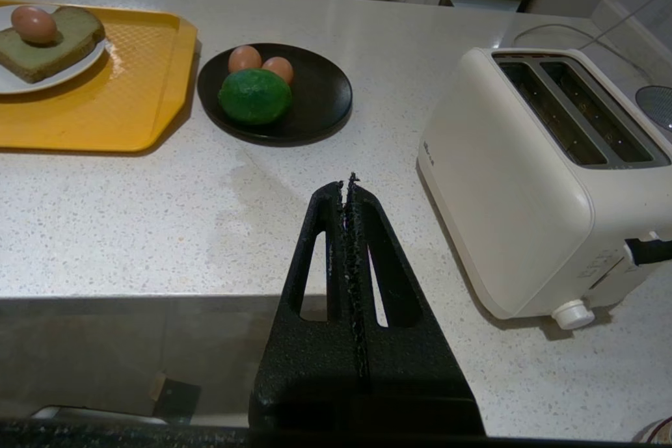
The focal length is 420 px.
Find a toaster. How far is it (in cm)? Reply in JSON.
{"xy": [548, 171], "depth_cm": 30.3}
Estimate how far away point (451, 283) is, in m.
0.416
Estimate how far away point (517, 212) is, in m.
0.334
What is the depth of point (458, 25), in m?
0.742
